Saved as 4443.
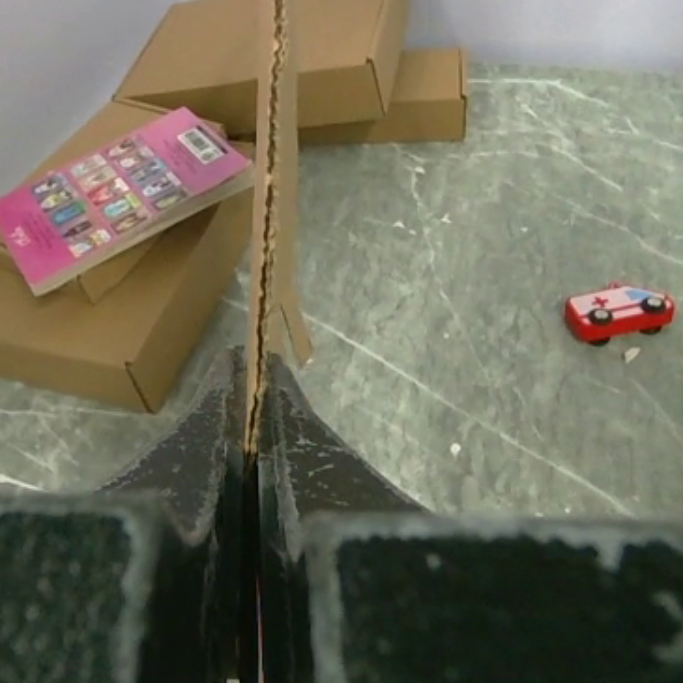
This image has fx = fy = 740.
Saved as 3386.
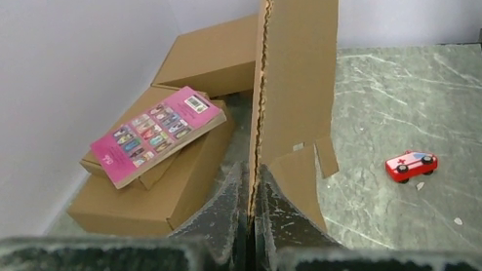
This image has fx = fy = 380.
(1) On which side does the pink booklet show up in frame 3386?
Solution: left
